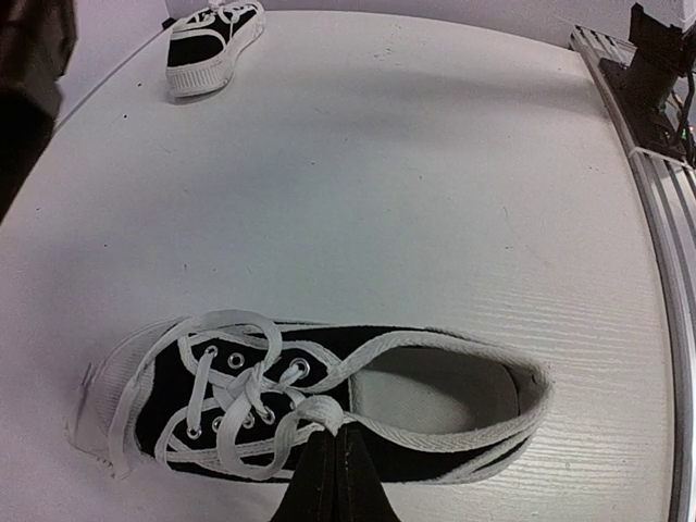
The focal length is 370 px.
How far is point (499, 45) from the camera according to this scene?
0.431 metres

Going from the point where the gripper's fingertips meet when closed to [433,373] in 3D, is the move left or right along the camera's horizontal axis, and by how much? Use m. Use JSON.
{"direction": "right", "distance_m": 0.046}

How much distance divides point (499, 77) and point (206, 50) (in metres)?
0.339

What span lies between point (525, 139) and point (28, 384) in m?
0.487

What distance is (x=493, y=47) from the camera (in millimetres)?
426

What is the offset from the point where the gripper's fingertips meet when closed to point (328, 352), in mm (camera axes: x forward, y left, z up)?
(53, 4, 12)

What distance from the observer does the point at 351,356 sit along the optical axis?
0.144 m

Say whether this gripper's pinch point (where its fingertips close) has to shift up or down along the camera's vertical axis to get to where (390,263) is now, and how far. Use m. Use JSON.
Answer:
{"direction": "up", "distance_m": 0.045}

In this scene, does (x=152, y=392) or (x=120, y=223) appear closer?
(x=152, y=392)

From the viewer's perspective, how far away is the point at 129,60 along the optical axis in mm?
515

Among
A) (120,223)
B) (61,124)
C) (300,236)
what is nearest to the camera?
(300,236)

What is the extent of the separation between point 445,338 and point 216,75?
369 mm

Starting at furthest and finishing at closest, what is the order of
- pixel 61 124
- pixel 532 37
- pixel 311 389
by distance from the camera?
pixel 532 37, pixel 61 124, pixel 311 389

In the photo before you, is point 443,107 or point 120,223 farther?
point 443,107

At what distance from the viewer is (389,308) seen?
0.232 meters

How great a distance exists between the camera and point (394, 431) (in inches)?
5.00

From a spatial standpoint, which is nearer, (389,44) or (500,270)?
(500,270)

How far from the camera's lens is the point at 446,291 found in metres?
0.236

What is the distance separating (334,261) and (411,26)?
408 mm

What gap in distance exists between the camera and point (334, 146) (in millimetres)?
318

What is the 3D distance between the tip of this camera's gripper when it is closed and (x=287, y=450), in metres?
0.049

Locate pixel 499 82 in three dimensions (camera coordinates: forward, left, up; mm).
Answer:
(374, -188, 201)

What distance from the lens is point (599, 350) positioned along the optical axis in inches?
8.00

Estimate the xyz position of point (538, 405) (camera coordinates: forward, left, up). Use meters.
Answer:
(0.112, -0.072, -0.054)

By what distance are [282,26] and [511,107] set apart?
1.161ft

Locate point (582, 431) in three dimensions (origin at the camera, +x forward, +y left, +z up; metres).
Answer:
(0.176, -0.150, -0.109)

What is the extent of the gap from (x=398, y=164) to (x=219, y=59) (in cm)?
24.0
